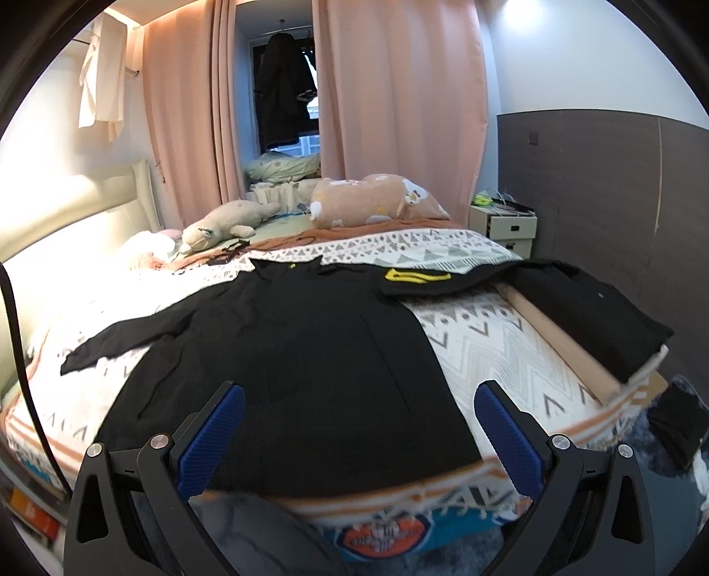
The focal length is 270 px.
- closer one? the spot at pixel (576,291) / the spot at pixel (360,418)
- the spot at pixel (360,418)
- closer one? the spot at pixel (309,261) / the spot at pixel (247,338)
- the spot at pixel (247,338)
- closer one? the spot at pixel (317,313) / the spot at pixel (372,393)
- the spot at pixel (372,393)
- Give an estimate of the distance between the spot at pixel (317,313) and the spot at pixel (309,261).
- 358 millimeters
